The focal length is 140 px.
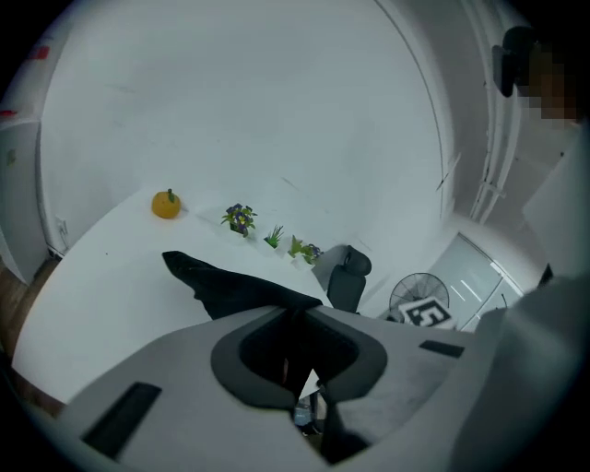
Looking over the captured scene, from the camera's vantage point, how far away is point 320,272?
0.997m

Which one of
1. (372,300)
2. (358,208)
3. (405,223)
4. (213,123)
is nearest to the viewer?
(213,123)

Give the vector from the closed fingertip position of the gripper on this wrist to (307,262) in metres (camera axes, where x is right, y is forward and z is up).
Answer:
(0.059, 0.580, -0.082)

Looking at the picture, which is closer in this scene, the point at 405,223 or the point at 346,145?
the point at 346,145

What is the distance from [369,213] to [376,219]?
125 millimetres

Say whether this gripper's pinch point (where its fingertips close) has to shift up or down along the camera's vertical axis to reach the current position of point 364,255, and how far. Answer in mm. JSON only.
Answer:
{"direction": "down", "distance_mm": 99}

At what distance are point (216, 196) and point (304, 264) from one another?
1.656ft

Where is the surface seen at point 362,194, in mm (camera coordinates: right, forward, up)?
(387, 723, 234)

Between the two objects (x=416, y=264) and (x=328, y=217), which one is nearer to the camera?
(x=328, y=217)

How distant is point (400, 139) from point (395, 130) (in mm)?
84

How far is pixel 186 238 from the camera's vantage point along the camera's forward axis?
381 mm

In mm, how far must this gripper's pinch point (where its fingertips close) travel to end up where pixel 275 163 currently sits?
509

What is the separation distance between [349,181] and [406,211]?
0.769m

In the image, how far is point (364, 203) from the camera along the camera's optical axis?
0.770 m

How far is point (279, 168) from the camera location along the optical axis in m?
0.509

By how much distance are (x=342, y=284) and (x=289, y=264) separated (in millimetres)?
381

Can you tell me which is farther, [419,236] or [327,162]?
[419,236]

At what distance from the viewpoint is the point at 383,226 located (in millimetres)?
976

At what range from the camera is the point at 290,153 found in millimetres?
488

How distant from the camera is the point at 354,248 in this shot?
0.889 metres

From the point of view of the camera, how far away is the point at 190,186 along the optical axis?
42.6 centimetres

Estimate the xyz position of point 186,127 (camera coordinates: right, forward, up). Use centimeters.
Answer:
(-34.7, 31.4, 34.9)

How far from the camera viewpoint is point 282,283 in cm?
53.9

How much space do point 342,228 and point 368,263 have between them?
0.392 meters

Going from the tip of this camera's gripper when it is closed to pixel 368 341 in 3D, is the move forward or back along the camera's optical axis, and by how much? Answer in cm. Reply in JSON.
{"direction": "back", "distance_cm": 5.7}

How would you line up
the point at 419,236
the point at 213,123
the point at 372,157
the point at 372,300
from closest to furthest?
the point at 213,123, the point at 372,157, the point at 419,236, the point at 372,300

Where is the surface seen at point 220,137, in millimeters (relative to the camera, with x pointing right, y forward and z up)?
(-244, 377, 326)
